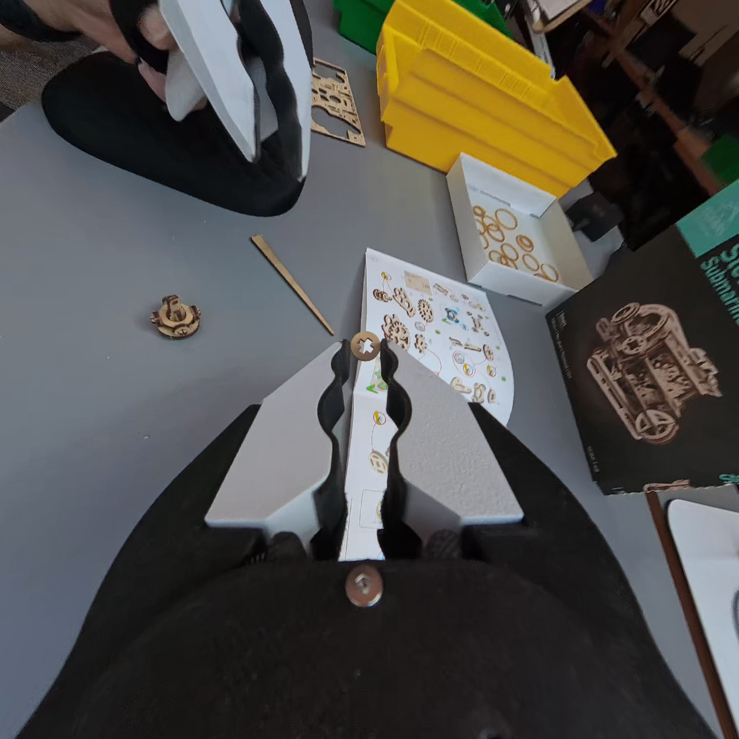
(1) Point (x=655, y=45): more than 200cm from the lens or not?
Solution: Yep
(2) Ranking point (x=428, y=51) and point (x=698, y=227) by distance from the camera, which comes out farther?
Solution: Point (x=428, y=51)
(3) Compute the depth of point (x=97, y=677) in camera coordinates. Measure in cm. Round it.
Solution: Approximately 4cm
(4) More than 8cm between the camera and point (x=109, y=612)?
Solution: Nope
